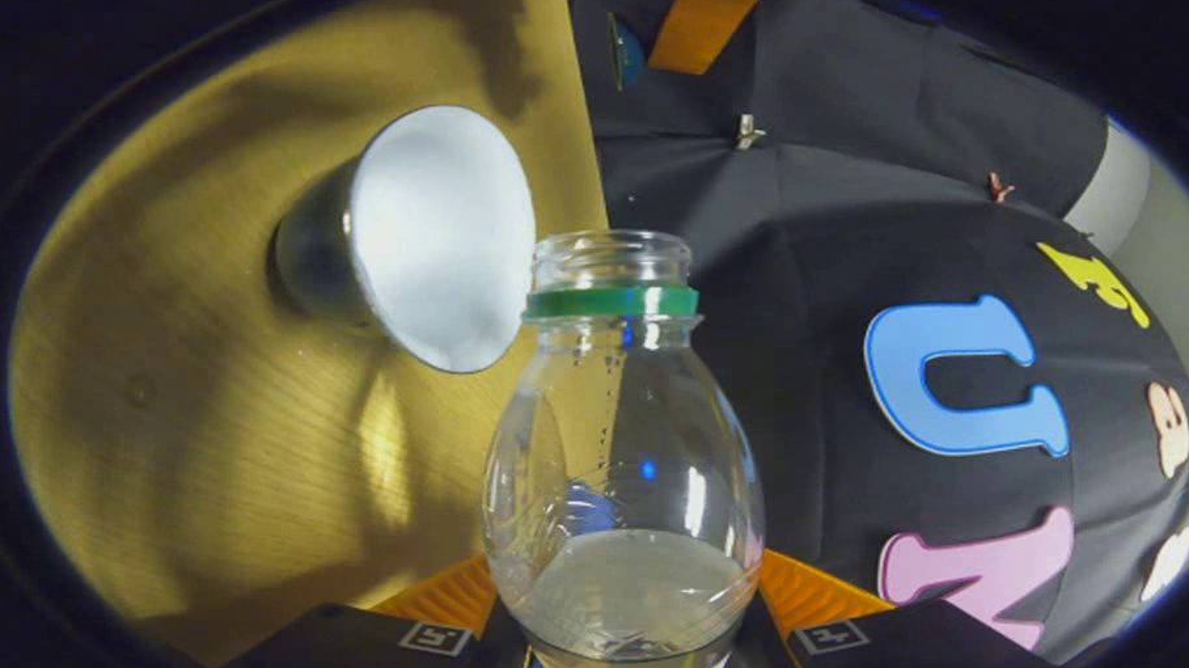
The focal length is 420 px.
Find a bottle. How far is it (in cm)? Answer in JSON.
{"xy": [618, 491], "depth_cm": 7.9}
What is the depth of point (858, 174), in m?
0.483
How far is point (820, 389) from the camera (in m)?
0.522
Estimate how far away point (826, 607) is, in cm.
8.6
